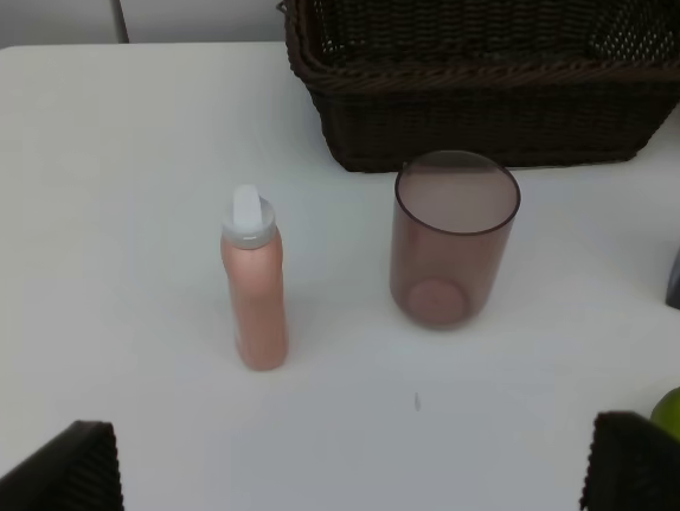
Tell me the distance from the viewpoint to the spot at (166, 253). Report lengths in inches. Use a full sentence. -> Measured from the camera, the spot at (166, 253) is 19.7 in away.
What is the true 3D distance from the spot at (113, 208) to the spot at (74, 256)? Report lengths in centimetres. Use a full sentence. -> The real-world distance between the spot at (113, 208) and the spot at (74, 256) is approximately 5.0 cm.
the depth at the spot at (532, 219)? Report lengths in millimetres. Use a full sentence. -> From where the picture was taken, the spot at (532, 219) is about 527 mm away.
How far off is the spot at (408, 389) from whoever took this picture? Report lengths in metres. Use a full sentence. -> The range from the camera to the spot at (408, 389) is 0.433 m.
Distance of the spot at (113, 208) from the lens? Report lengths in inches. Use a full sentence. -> From the lens, the spot at (113, 208) is about 20.8 in away.
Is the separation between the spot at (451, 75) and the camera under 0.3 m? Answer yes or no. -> no
